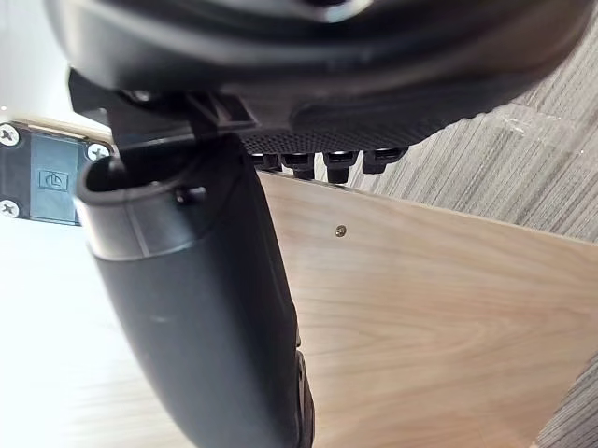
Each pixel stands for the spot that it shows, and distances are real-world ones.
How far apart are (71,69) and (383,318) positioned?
0.235 metres

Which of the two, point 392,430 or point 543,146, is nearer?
point 392,430

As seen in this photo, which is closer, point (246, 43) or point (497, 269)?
point (246, 43)

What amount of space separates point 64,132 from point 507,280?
0.344 meters

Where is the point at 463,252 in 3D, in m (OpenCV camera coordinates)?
(0.132, 0.021, 0.234)

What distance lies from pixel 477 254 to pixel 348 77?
0.805 feet

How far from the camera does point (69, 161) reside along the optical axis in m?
0.124

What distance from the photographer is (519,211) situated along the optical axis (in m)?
0.705

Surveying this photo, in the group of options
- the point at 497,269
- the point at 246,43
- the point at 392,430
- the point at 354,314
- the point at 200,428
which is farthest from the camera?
the point at 392,430

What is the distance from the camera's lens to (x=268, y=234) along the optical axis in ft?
0.217

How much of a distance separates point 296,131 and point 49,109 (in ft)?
0.410

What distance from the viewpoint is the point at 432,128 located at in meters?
0.067

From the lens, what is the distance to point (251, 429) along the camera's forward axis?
0.065 metres

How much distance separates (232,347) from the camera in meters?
0.056

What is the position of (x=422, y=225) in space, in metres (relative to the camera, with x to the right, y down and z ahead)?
(0.088, -0.001, 0.211)

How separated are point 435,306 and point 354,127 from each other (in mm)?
231

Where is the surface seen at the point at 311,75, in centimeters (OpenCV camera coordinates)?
(0.1, -2.4, 4.5)

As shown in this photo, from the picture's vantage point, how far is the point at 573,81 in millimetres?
637

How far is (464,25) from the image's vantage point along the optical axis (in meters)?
0.041

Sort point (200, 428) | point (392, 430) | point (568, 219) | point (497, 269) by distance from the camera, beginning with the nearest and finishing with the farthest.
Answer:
point (200, 428), point (497, 269), point (392, 430), point (568, 219)

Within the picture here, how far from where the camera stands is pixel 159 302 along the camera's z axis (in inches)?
2.02

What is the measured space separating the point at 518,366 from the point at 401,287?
0.238 m

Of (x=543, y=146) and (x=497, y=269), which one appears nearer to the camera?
(x=497, y=269)
